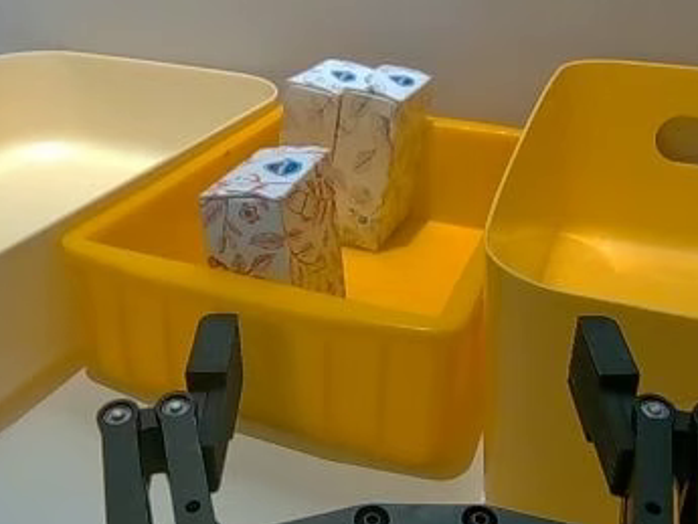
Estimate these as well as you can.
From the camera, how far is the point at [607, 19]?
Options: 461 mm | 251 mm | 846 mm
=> 461 mm
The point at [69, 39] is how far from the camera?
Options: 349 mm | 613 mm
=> 613 mm
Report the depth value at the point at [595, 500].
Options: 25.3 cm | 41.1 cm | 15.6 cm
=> 25.3 cm
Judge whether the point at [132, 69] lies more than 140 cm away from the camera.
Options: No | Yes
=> No
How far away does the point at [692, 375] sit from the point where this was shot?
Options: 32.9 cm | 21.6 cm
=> 21.6 cm
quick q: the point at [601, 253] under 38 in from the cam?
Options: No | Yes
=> Yes
